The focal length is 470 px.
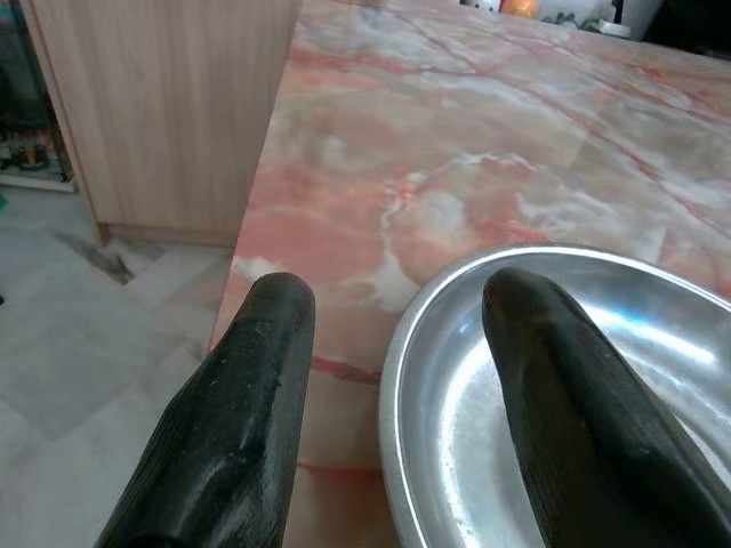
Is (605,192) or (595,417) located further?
(605,192)

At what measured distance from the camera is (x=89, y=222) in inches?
48.29

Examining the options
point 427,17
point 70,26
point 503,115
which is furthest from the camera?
point 70,26

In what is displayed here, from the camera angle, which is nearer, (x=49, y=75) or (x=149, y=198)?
(x=49, y=75)

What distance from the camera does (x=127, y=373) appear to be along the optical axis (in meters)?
0.943

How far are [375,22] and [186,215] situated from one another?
0.741 m

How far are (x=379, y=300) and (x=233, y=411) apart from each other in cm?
15.3

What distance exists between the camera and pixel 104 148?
993mm

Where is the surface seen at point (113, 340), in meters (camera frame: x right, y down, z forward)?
(-0.551, 0.147, 0.986)

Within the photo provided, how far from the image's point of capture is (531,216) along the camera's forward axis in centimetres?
28.9

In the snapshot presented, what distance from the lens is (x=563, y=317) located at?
0.260 feet

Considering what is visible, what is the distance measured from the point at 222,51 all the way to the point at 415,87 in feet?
2.028

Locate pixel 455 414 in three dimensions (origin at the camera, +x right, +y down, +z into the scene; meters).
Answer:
(0.030, 0.050, 0.161)

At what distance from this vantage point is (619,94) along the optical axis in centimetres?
53.0

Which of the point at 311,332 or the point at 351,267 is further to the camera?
the point at 351,267

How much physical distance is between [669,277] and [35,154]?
1.536 m

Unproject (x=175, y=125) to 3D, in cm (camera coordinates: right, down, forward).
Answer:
(-41.0, -31.2, 96.7)

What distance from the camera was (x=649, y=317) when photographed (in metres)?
0.205

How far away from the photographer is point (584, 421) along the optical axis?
0.062 metres

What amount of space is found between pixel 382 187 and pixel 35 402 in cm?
93.2

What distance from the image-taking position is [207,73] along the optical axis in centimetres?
90.4

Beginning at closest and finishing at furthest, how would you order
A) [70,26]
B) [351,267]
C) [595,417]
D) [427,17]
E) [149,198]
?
[595,417]
[351,267]
[427,17]
[70,26]
[149,198]

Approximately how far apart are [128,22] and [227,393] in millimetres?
1008
